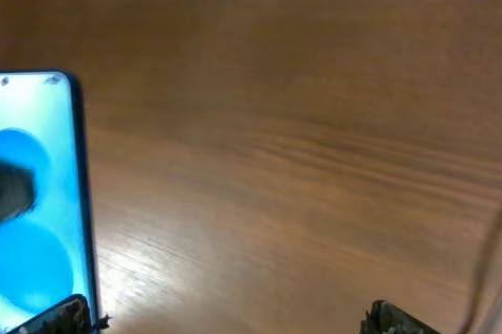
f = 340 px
[INFO] fingertips to the phone (centimeters): 15
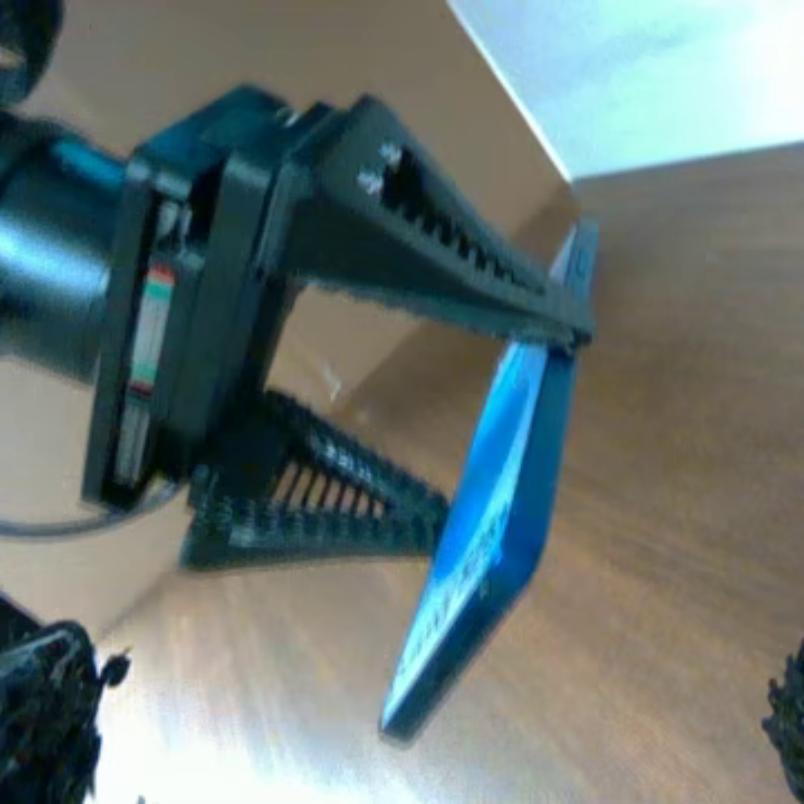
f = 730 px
[INFO] fingertips to the slim blue-screened phone (centimeters): 4
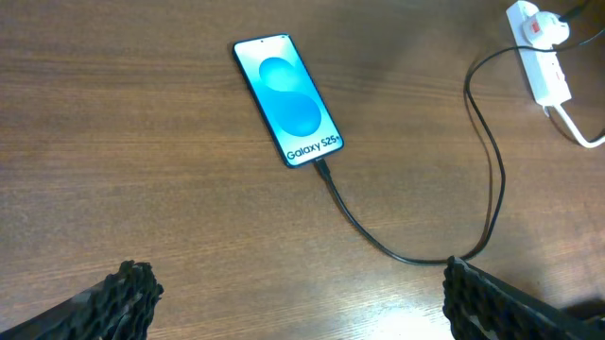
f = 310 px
[INFO] fingertips to the phone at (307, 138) (centimeters): 25
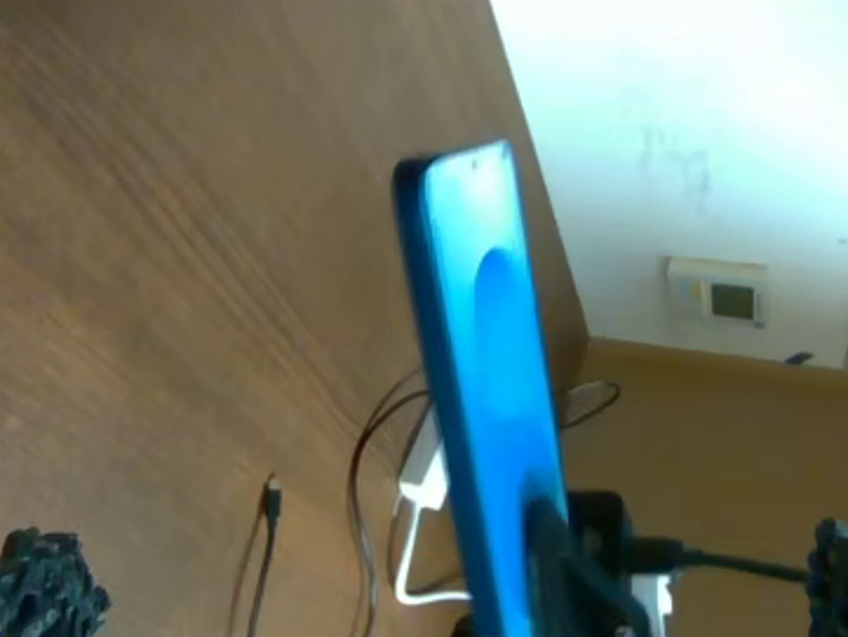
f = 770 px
[INFO] fingertips to the slim blue-screened phone (centimeters): 10
